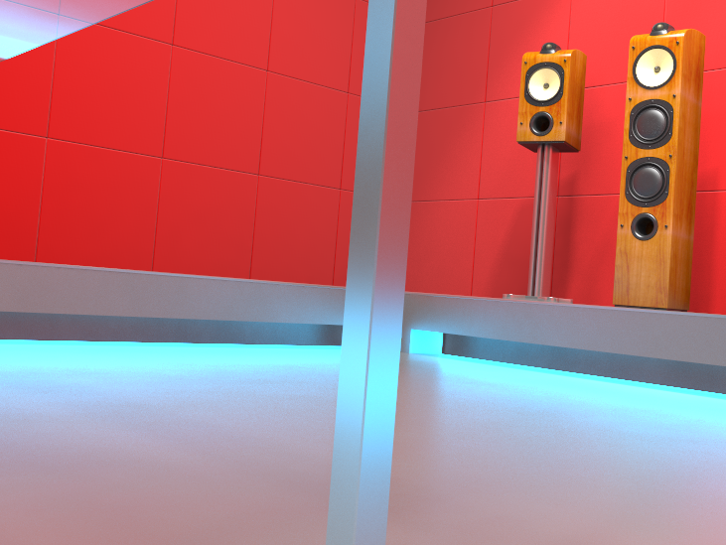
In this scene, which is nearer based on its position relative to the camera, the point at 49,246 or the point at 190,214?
the point at 49,246

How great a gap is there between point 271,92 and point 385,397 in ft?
12.7

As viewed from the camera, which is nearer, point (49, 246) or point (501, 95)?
point (49, 246)

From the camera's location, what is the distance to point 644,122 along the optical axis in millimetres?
3116

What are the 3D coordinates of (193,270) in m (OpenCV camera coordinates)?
(-0.76, -0.01, 3.98)

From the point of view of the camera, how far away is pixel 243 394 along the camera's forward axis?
1.92m

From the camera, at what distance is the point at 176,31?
3.88 metres

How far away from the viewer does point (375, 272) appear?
1.61 ft

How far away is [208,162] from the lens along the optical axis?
401cm

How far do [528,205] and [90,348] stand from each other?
7.38 feet

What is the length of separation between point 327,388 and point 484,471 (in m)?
0.92

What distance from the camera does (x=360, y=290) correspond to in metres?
0.50

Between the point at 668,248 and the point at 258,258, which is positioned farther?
the point at 258,258

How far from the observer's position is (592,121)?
3.96 m

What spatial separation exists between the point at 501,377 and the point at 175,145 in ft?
6.23

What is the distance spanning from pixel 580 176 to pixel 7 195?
2428 millimetres

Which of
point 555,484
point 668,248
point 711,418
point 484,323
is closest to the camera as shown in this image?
point 555,484

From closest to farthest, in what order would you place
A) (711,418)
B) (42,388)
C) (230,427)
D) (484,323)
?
(230,427) < (42,388) < (711,418) < (484,323)

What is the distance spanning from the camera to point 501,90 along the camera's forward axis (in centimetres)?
439

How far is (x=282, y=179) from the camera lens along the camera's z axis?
428 centimetres

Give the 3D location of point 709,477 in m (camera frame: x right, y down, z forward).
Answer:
(0.52, 0.31, 1.32)

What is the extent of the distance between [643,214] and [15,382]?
2.17 meters

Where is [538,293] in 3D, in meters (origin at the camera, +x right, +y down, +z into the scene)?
(0.71, 0.08, 3.51)
